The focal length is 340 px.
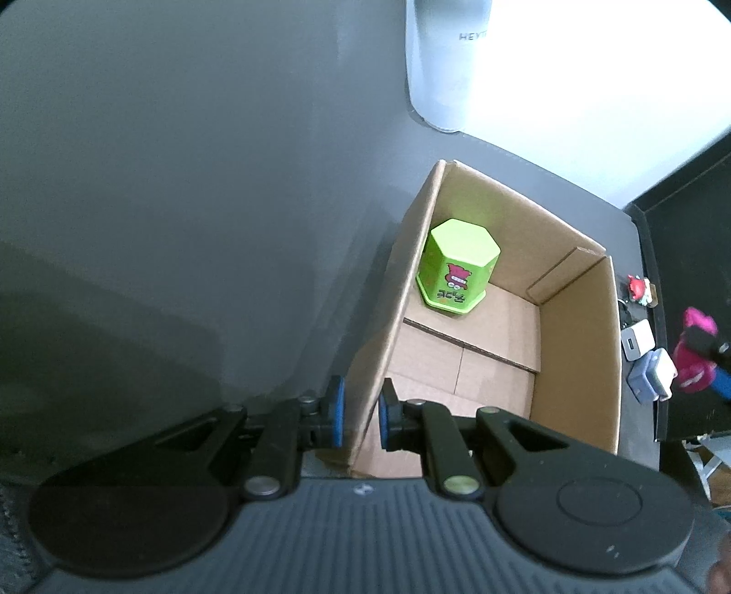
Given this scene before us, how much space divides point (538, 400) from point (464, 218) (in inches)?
6.08

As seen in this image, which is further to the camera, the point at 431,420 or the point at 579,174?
the point at 579,174

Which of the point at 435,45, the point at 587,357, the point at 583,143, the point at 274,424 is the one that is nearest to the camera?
the point at 274,424

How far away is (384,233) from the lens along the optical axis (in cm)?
28.9

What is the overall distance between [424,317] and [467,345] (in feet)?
0.135

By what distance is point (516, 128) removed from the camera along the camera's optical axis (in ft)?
1.184

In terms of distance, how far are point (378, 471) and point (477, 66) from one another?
381mm

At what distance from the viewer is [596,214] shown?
0.364 meters

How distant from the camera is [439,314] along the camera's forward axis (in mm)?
262

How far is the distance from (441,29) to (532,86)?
14.0 centimetres

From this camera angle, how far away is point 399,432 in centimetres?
9.6

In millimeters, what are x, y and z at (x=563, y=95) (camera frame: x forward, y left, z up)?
(294, -229, 241)

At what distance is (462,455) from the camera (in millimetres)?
71

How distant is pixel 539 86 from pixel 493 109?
0.069m

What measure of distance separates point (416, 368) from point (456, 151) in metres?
0.248

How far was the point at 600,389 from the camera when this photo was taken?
7.31 inches

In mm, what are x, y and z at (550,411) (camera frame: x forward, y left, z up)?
(224, -140, -78)

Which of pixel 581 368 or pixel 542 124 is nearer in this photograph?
pixel 581 368

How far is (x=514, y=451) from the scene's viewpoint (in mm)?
68

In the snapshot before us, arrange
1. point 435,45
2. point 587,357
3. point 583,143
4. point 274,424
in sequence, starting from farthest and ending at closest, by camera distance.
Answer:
point 583,143 → point 435,45 → point 587,357 → point 274,424

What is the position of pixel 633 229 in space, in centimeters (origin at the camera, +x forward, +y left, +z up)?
(37.0, -38.0, 10.8)

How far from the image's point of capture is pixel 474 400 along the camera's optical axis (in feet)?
0.802

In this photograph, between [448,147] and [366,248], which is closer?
[366,248]
